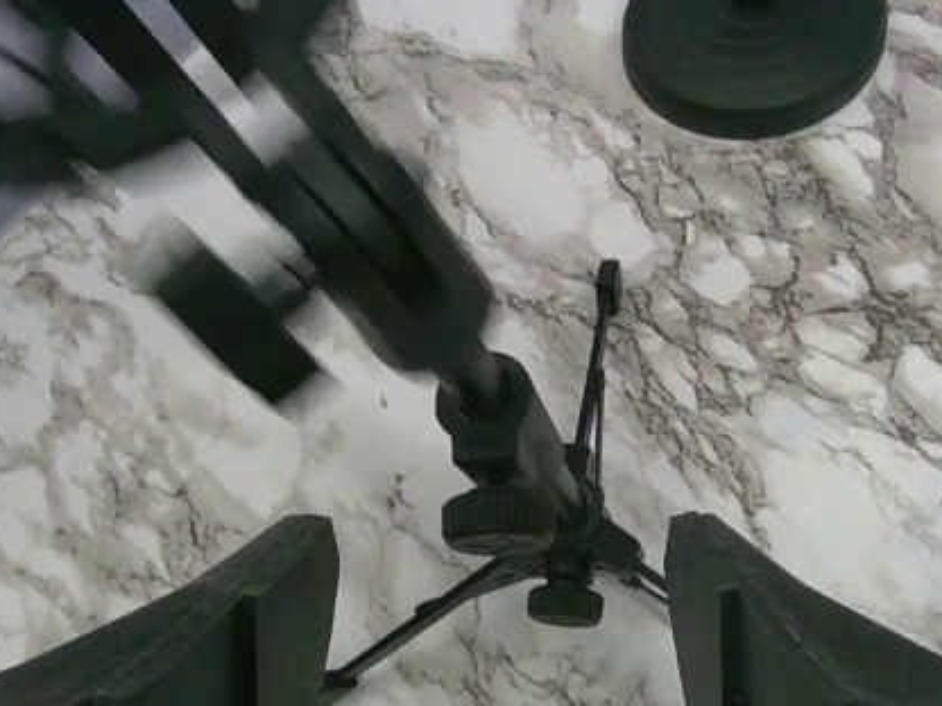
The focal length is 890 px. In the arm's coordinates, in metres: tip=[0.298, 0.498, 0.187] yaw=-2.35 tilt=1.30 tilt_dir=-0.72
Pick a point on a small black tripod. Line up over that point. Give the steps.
Small black tripod: pixel (510, 523)
Spot straight below the gripper: (615, 678)
Offset right in the picture ≈ -0.003 m
Offset up in the picture ≈ 0.010 m
Picture right, in the arm's axes = (cos(yaw), sin(yaw)) = (cos(-2.35), sin(-2.35)) = (-0.703, -0.711)
Picture up, in the arm's axes = (-sin(yaw), cos(yaw)) = (0.711, -0.703)
Move = offset right × picture right + offset up × picture up = -0.003 × (-0.703, -0.711) + 0.010 × (0.711, -0.703) = (0.009, -0.005) m
Goal = tip + move = (0.298, 0.498) + (0.009, -0.005) = (0.307, 0.493) m
Length of the move = √(0.009² + (-0.005)²) = 0.010 m
Lined up to begin with (within 0.02 m)? 0.010 < 0.02, so yes
